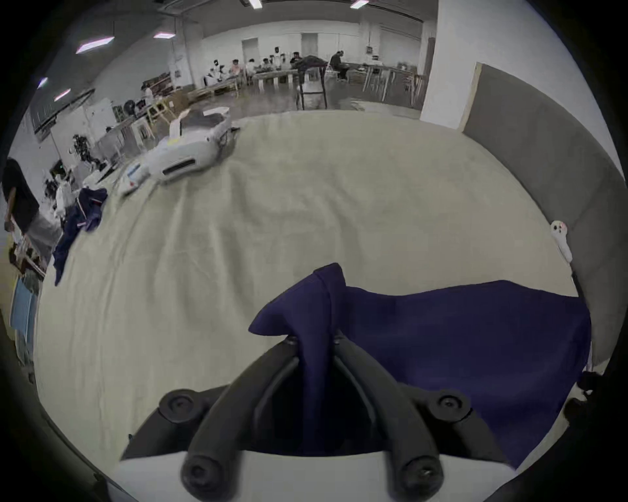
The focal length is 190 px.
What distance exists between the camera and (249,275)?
19.0cm

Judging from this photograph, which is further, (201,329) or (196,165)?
(196,165)

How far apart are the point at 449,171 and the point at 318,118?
0.396 meters

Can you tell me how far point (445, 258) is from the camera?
0.200 m

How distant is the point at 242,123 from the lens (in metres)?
0.480

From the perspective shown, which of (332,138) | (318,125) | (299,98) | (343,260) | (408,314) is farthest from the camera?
(299,98)

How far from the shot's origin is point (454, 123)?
0.586 m

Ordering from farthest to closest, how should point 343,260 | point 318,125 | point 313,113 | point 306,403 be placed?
1. point 313,113
2. point 318,125
3. point 343,260
4. point 306,403

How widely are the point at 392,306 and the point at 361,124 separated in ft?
1.659

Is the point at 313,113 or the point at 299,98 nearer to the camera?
the point at 313,113

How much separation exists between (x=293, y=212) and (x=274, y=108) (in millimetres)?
3017

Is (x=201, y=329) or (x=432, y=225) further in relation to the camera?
(x=432, y=225)

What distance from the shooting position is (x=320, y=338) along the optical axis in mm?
90

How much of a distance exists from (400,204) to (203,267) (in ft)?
0.913

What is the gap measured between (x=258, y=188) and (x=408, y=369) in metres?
0.296

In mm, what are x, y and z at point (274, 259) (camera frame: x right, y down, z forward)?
(-43, 9, 200)

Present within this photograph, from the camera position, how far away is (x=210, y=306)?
0.557 ft

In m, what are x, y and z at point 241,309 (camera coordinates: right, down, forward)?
(-0.072, 0.058, 0.169)

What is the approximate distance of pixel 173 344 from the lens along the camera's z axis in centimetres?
14.4

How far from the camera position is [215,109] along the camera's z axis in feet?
2.502

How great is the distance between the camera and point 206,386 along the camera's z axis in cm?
12.6

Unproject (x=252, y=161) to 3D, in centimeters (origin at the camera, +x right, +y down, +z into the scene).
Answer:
(-11.9, -17.4, 31.9)

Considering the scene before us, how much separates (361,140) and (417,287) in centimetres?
35.6
